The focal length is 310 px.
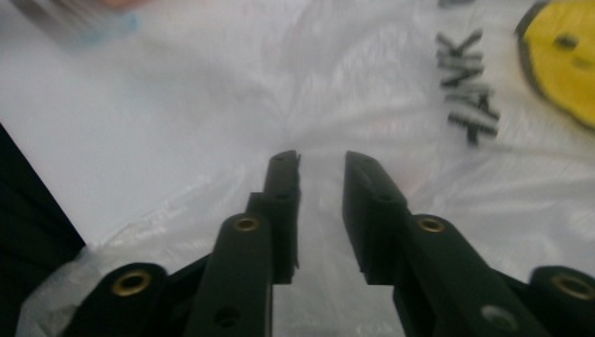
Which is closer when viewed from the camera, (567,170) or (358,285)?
(358,285)

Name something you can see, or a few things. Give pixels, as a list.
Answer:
- clear plastic bag [351,84]

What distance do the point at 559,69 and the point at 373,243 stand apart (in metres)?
0.186

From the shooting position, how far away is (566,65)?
177mm

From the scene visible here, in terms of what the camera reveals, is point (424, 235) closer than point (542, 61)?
Yes

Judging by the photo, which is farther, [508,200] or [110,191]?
[110,191]

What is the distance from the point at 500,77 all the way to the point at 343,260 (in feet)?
0.482

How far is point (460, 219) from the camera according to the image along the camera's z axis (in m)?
0.131

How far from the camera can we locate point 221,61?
0.208m

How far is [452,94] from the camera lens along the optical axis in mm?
175

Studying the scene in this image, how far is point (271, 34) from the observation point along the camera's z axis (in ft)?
0.728

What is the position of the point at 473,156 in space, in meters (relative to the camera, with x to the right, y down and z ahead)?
(0.088, -0.006, 0.151)

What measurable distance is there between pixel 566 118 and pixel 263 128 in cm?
16.1

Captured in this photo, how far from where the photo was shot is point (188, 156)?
165mm

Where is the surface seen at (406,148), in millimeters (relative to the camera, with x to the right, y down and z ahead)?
(56, -10, 156)

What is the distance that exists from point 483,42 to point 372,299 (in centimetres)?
18.2

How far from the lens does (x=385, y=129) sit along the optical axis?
16.4 centimetres

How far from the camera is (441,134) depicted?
0.160 meters
